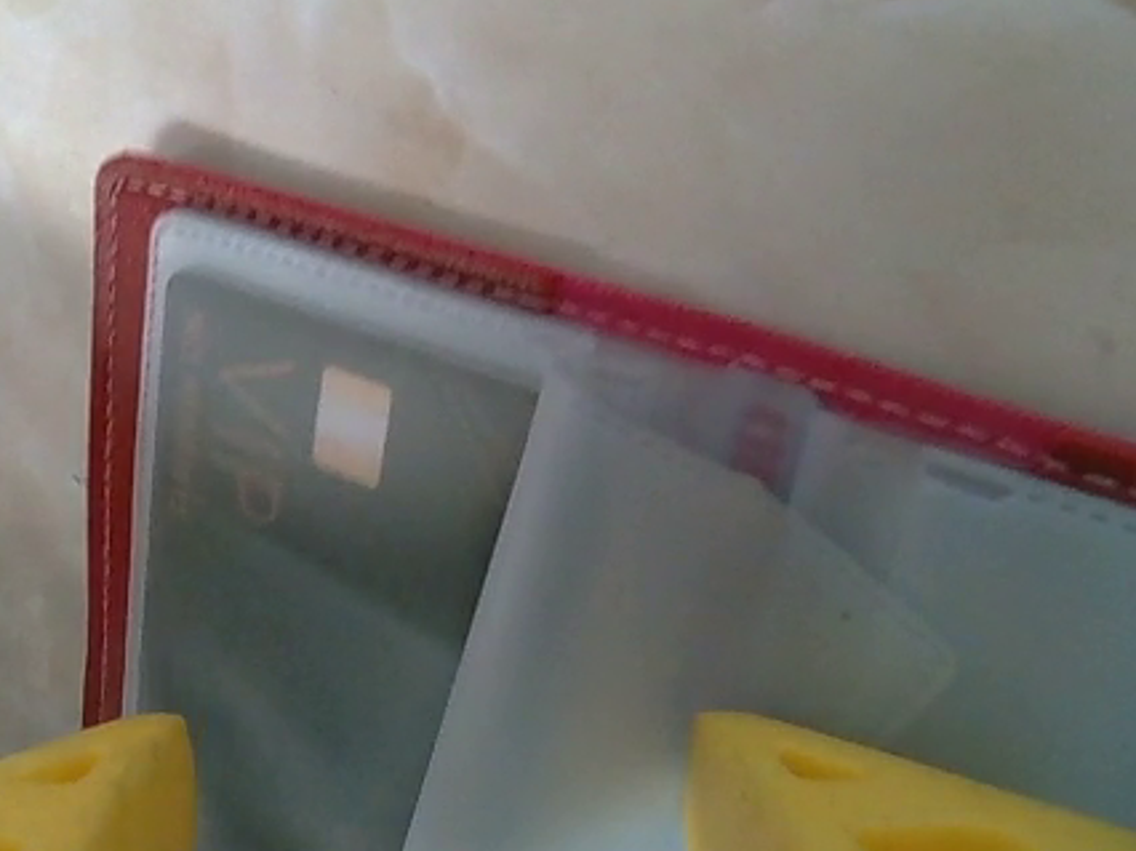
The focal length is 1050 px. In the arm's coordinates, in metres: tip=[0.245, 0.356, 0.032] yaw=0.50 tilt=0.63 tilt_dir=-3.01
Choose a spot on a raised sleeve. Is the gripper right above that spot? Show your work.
Raised sleeve: pixel (646, 705)
Spot straight below the gripper: (511, 701)
Error right in the picture ≈ 0.013 m
Error up in the picture ≈ 0.002 m
Picture right, in the arm's axes = (cos(yaw), sin(yaw)) = (cos(0.50), sin(0.50)) = (0.878, 0.479)
Picture up, in the arm's axes = (-sin(yaw), cos(yaw)) = (-0.479, 0.878)
Move = error right · picture right + error up · picture up = 0.013 · (0.878, 0.479) + 0.002 · (-0.479, 0.878) = (0.010, 0.008) m
Goal = tip + move = (0.245, 0.356) + (0.010, 0.008) = (0.255, 0.364) m
Distance to move = √(0.010² + 0.008²) = 0.013 m
Lined up (within 0.02 m)? 0.013 < 0.02, so yes
